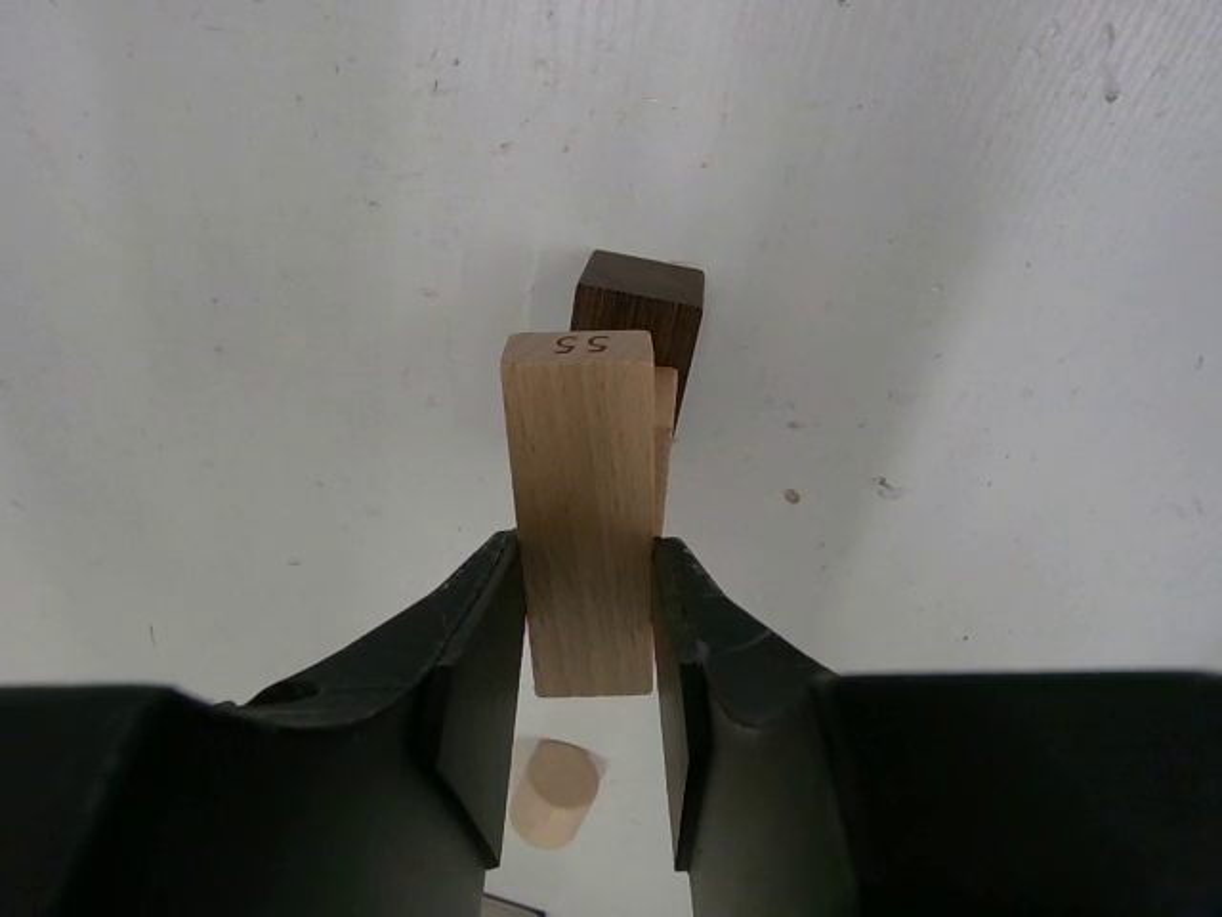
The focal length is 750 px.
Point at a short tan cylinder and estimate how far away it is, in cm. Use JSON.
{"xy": [558, 788], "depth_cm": 28.2}
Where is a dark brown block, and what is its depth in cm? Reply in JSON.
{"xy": [625, 295], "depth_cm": 16.9}
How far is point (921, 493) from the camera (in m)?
0.220
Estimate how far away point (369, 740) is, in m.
0.053
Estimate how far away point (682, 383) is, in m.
0.178
